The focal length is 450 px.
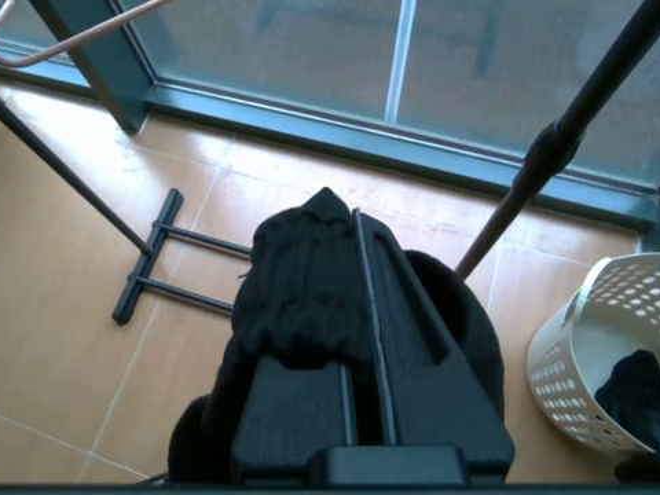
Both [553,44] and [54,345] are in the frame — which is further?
[54,345]

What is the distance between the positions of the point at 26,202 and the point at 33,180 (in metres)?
0.076

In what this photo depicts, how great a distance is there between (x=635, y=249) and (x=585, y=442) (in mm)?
533

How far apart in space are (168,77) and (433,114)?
812 millimetres

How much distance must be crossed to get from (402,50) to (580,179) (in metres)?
0.600

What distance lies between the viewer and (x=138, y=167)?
1334 mm

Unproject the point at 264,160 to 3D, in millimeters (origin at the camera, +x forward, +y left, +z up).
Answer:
(1329, 195, 259)

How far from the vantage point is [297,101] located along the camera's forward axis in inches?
51.21

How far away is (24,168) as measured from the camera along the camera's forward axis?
4.407 ft

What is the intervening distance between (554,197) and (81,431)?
133.4cm

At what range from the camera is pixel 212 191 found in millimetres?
1295

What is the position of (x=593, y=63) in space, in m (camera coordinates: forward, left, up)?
(0.916, -0.527, 0.368)

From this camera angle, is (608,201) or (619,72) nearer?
(619,72)

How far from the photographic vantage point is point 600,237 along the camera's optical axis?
1.220 meters

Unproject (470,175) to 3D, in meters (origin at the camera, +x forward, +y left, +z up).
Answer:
(1.226, -0.379, 0.194)

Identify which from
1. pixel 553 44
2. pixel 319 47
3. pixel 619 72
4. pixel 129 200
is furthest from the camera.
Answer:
pixel 129 200

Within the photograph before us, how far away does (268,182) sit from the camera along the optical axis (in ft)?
4.272

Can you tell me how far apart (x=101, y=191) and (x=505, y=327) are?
1193 mm

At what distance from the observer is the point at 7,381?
110.2cm

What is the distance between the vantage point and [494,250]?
1.212 m

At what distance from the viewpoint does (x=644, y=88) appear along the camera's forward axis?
0.932m

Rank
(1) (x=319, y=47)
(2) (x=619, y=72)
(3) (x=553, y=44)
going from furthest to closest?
(1) (x=319, y=47) > (3) (x=553, y=44) > (2) (x=619, y=72)

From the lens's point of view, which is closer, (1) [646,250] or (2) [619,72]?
(2) [619,72]
